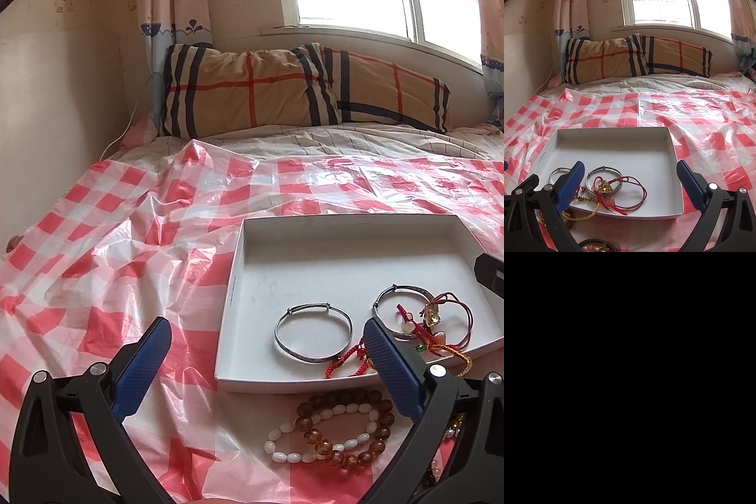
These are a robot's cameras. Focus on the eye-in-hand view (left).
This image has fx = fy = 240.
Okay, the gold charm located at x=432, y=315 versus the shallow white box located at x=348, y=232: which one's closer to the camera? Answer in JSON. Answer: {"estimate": "gold charm"}
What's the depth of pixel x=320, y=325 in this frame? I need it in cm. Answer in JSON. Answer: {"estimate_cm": 19.8}
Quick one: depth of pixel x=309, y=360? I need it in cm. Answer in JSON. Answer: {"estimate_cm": 17.2}
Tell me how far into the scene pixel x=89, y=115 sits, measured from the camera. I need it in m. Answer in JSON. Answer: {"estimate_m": 0.660}
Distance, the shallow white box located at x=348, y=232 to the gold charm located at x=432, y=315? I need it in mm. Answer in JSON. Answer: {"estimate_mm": 141}
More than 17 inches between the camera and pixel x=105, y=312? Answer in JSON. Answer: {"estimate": false}
